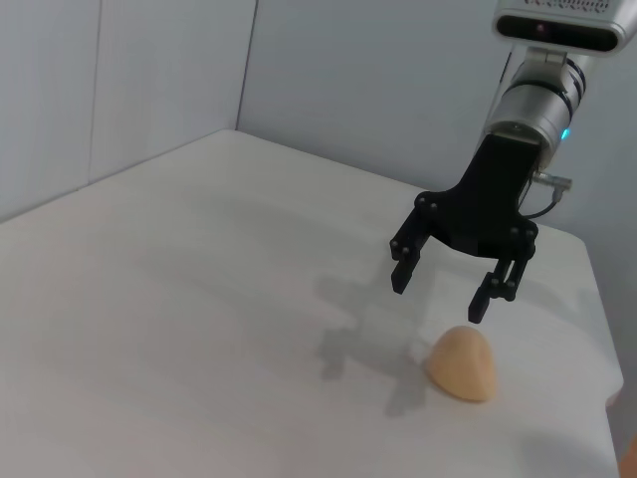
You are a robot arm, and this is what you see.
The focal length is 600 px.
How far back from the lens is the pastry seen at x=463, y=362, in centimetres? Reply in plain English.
It's about 48.3 centimeters away.
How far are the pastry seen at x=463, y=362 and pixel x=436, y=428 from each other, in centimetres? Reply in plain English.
Looks like 6.2 centimeters.
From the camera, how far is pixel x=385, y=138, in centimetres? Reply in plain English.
Maybe 94.1 centimeters.
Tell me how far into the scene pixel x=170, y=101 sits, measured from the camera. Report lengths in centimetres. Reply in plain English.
Around 77.7 centimeters.
